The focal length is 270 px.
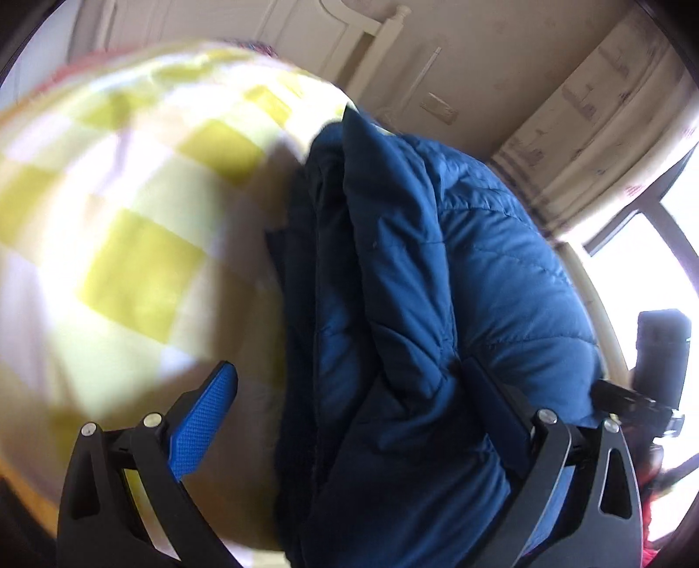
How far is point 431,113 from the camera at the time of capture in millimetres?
989

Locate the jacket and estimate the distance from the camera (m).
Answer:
(415,306), 0.095 m

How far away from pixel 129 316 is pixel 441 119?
1309mm

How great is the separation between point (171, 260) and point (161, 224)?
0.021m

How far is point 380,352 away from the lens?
9.6cm

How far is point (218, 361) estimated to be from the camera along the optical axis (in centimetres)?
11.3

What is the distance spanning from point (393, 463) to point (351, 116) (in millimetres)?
149

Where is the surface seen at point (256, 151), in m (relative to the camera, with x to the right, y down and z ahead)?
(-0.071, -0.105, 0.181)

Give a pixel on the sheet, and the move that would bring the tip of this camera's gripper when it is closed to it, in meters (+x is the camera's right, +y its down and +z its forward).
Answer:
(131, 218), offset (-0.110, -0.070, -0.030)

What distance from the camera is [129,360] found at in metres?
0.084

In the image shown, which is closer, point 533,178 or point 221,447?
point 221,447

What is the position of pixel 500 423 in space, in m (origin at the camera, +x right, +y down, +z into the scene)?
(0.051, 0.045, 0.072)

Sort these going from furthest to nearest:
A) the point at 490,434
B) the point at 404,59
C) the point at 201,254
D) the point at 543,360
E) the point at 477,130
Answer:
1. the point at 477,130
2. the point at 404,59
3. the point at 201,254
4. the point at 543,360
5. the point at 490,434

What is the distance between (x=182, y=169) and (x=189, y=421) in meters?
0.138

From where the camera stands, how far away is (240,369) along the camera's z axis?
12.0 cm

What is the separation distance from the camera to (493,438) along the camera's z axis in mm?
75

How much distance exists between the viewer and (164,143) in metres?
0.125

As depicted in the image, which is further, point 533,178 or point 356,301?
point 533,178

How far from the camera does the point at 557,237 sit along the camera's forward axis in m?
0.638
